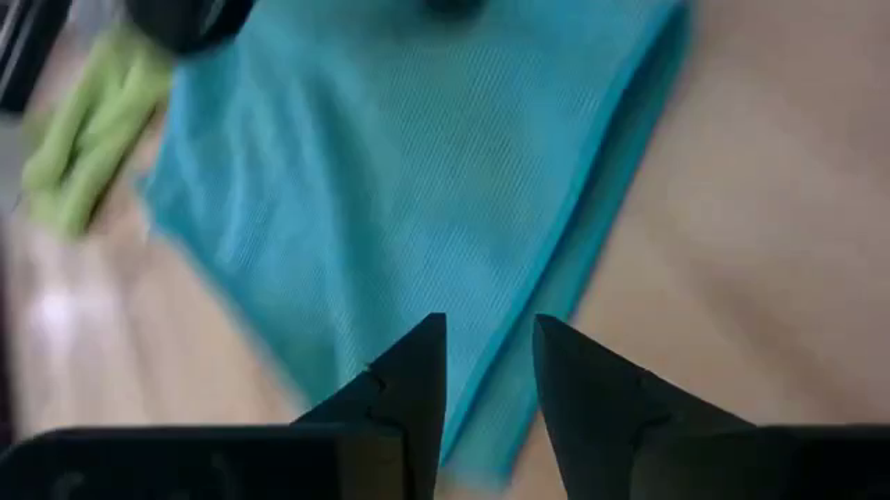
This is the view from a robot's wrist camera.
> Can you tell me the distance from the gripper's fingers to the cloth seen at (88, 136)?
approximately 40.6 centimetres
> What is the forward (approach-axis) distance from the jaw tips to the light blue microfiber towel seen at (387, 182)?
approximately 9.7 centimetres
> The light blue microfiber towel seen at (387, 182), relative to the gripper: left side or right side?
left
